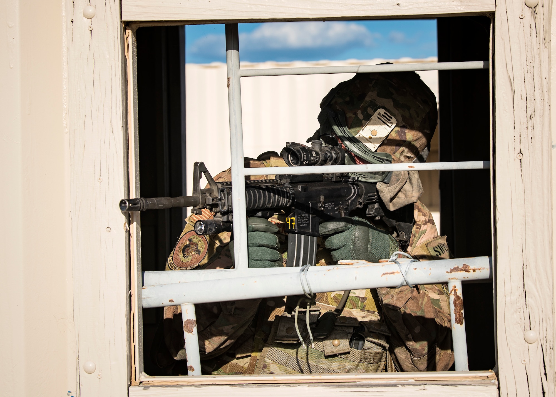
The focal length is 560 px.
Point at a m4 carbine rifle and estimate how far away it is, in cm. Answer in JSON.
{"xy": [284, 201], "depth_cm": 119.7}
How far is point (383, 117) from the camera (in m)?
1.349
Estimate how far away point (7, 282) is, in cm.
82.8
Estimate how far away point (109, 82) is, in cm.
85.6
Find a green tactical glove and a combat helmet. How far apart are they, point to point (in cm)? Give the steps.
Green tactical glove: at (357, 240), depth ≈ 126.8 cm
Combat helmet: at (379, 119), depth ≈ 134.8 cm
Gap across the image ≈ 29.1 cm
Depth gap = 134.8 - 126.8 = 8.0 cm
Straight-line distance = √(gap across the image² + depth gap²) = √(29.1² + 8.0²) = 30.2 cm
